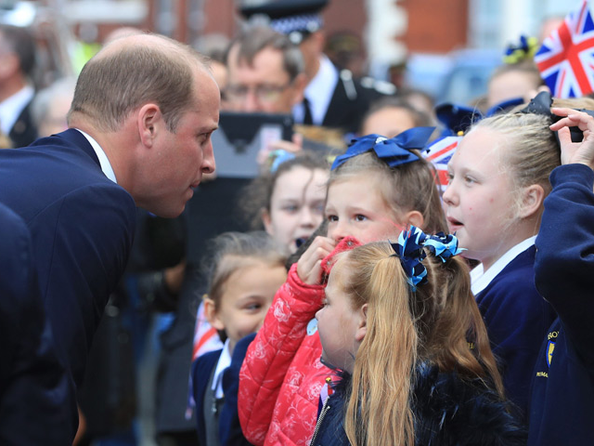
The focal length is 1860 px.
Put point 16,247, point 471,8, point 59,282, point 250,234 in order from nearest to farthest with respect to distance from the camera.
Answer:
point 16,247, point 59,282, point 250,234, point 471,8

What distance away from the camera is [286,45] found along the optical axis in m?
11.6

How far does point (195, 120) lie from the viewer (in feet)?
19.2

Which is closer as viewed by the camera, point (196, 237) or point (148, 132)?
point (148, 132)

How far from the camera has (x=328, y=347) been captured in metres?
5.49

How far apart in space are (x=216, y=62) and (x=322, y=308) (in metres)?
8.06

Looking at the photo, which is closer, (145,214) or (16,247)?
(16,247)

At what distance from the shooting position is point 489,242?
19.6 feet

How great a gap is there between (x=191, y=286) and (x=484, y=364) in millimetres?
5064

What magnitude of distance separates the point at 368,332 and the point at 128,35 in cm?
140

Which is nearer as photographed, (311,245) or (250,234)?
(311,245)

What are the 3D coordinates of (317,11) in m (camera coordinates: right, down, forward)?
(0.16, -1.61, 14.23)

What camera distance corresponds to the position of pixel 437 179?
7.32 metres

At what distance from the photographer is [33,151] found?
17.2ft

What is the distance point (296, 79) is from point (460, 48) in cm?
3860

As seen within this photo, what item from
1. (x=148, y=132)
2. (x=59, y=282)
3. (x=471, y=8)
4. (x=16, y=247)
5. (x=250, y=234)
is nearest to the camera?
(x=16, y=247)

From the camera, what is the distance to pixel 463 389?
510cm

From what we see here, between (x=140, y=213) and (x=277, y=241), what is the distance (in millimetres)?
2482

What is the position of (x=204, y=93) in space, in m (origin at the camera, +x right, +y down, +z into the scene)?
(-0.29, -0.41, 5.89)

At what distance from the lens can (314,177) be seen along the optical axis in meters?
8.42

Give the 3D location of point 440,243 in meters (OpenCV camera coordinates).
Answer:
(0.41, 0.06, 5.33)

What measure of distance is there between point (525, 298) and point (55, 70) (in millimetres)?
13789

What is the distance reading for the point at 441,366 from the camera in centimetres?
529
